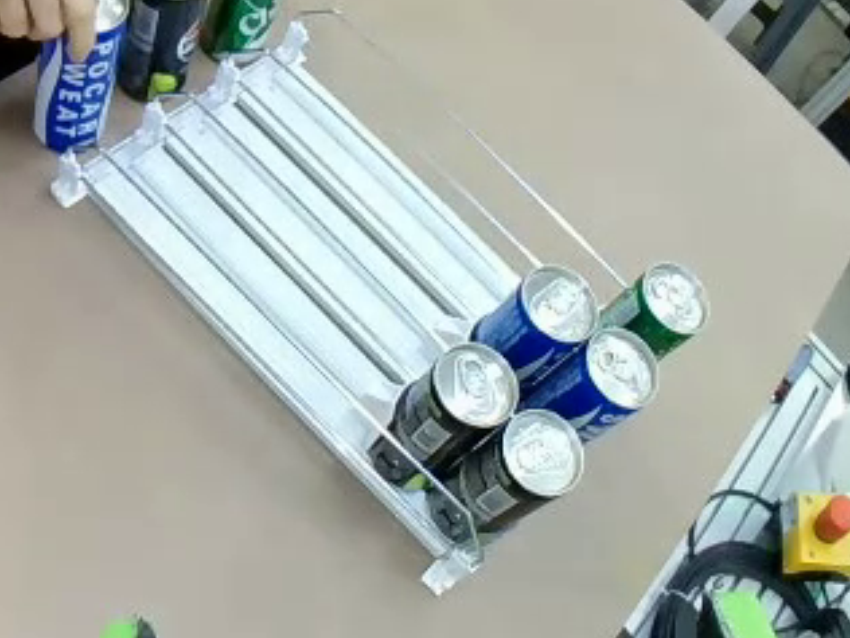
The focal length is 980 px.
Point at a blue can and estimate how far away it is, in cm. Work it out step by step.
Location: (547, 319)
Endpoints: (513, 293), (568, 352)
Size in the image = sqrt((568 - 513)**2 + (352 - 293)**2) = 81 px
Real size ~ 4.7 cm
Depth = focal length * real size / size in the image = 980 * 4.7 / 81 = 56.9 cm
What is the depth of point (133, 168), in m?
0.67
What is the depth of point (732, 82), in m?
0.97
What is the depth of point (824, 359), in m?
1.04
